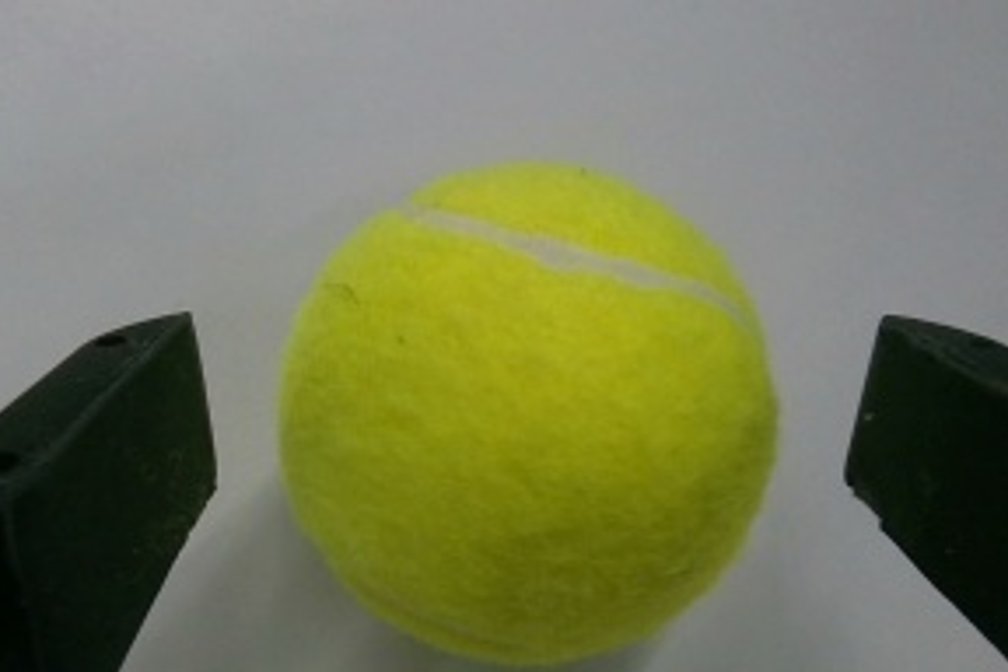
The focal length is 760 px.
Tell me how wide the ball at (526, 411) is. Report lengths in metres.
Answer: Maybe 0.058 m.
